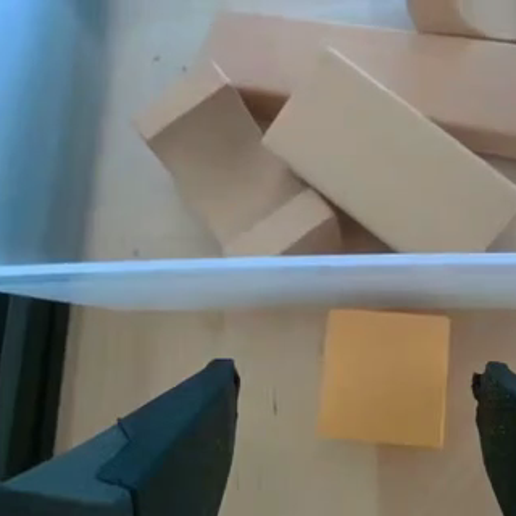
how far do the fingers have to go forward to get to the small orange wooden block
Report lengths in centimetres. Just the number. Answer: 1.4
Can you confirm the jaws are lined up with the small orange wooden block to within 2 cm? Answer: Yep
